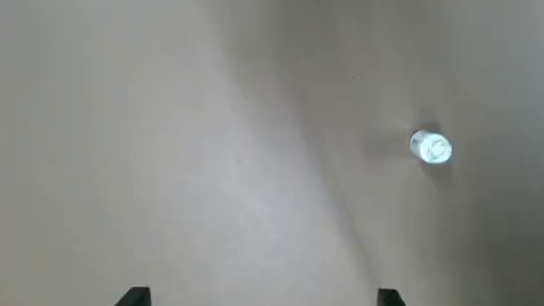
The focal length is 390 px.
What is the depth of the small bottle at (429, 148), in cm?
45.3
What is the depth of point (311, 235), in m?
0.509
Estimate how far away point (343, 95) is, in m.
0.464
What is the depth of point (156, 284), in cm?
52.2
